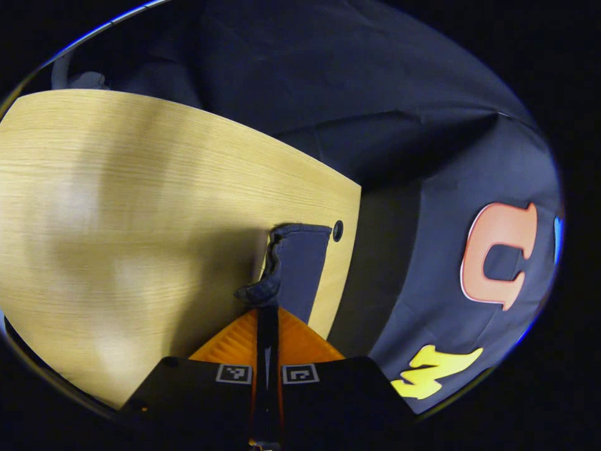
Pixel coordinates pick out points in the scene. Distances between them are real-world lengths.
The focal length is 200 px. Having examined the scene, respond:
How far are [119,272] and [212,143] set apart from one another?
7.39 inches

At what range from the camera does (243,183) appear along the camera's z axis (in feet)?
0.782

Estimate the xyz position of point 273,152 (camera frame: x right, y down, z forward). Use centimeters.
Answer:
(-3.6, -11.8, 26.6)

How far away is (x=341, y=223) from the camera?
49.7 cm

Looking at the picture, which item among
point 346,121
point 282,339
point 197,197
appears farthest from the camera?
point 346,121

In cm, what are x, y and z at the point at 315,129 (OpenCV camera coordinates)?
(6.2, -36.3, 60.0)

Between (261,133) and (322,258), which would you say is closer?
(261,133)

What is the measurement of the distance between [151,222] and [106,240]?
52 mm

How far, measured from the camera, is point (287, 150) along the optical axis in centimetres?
28.9

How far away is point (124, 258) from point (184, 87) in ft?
2.258

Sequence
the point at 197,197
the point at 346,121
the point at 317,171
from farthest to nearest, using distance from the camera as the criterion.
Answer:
1. the point at 346,121
2. the point at 317,171
3. the point at 197,197

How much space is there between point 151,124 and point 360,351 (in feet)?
2.719

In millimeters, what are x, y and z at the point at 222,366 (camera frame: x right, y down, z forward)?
(-30, 68, 59)

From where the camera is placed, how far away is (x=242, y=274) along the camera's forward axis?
270 mm

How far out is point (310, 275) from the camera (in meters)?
0.413

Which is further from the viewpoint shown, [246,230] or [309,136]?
[309,136]

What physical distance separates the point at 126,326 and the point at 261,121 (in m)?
0.717

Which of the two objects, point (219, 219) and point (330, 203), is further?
point (330, 203)

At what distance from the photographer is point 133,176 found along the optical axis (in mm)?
131

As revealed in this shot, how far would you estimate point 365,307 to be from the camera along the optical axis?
22.54 inches

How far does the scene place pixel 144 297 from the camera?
0.157 metres

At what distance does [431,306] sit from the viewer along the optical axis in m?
0.440

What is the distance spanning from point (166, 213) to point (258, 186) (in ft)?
0.426
